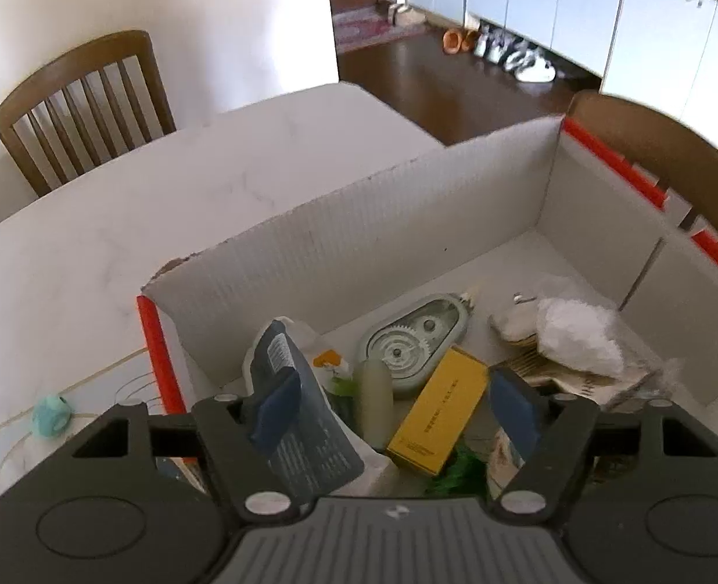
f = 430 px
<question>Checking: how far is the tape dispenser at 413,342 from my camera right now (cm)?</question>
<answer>Roughly 27.0 centimeters from the viewpoint.</answer>
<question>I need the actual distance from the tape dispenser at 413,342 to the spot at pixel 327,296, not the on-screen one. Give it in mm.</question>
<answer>Somewhere around 60 millimeters.</answer>
